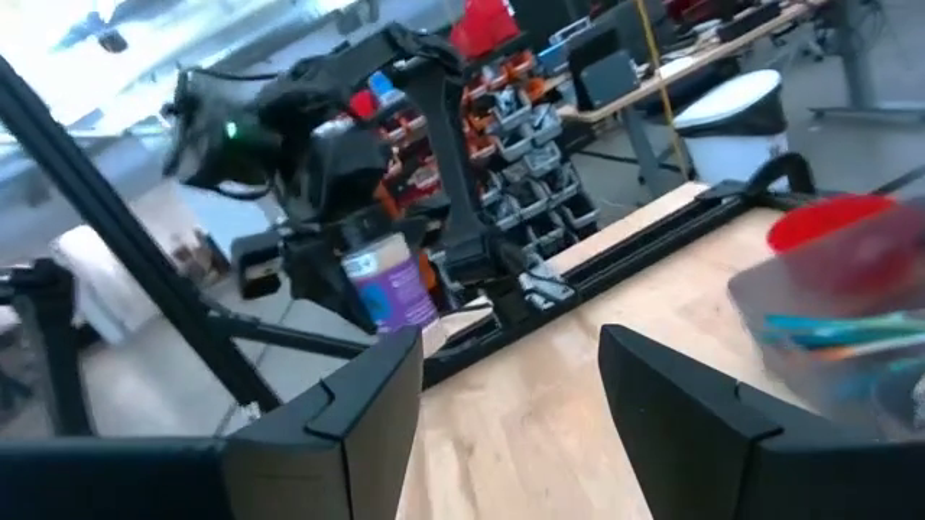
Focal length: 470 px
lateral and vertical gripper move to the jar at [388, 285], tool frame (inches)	2.6 to the left, 3.0 down
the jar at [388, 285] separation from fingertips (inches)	9.2
